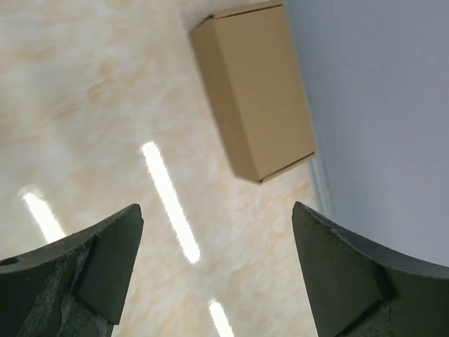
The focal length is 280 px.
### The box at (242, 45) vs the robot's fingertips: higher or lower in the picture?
Higher

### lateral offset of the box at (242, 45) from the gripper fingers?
Right: 23 mm

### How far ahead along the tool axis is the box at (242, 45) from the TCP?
197 mm

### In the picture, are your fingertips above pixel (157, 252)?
Yes

